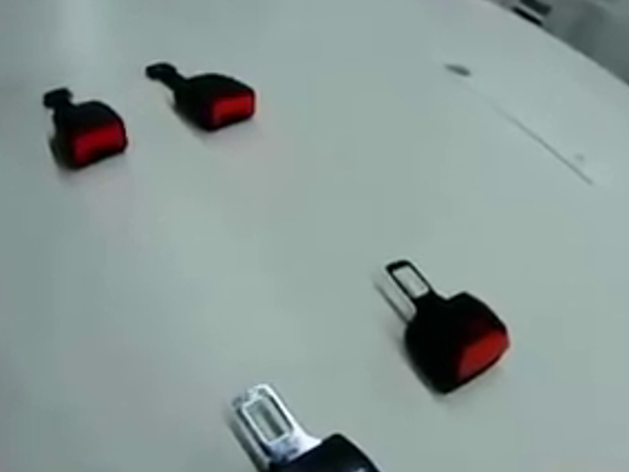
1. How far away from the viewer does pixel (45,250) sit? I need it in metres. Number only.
0.269
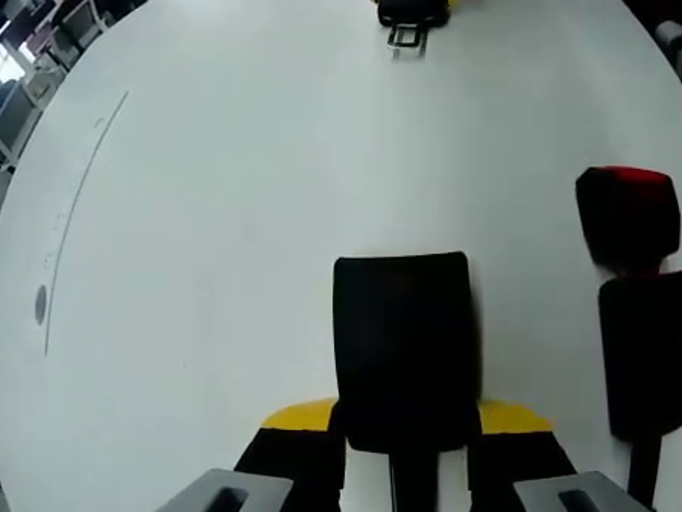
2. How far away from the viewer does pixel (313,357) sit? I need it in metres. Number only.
0.141
